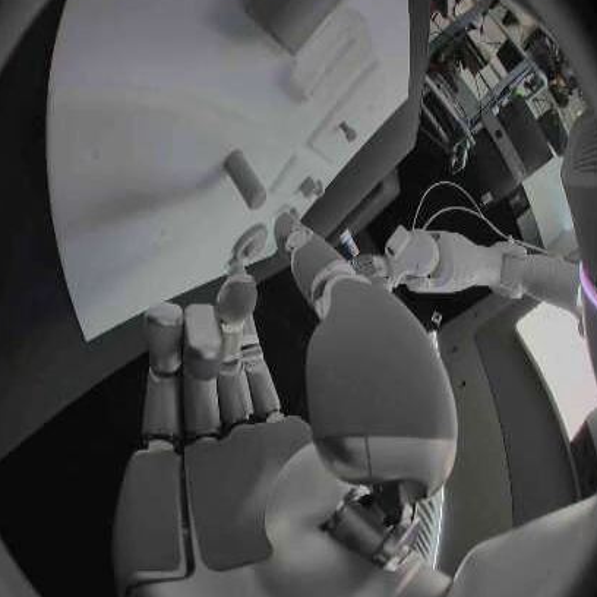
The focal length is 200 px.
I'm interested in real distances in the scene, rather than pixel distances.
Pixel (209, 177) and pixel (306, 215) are 300 millimetres apart.
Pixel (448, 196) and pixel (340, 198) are 2508 millimetres apart.
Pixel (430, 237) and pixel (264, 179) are 364 millimetres apart.
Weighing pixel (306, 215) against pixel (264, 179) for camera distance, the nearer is pixel (264, 179).
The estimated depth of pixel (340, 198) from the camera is 499 millimetres.
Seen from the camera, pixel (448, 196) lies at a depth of 2001 millimetres.
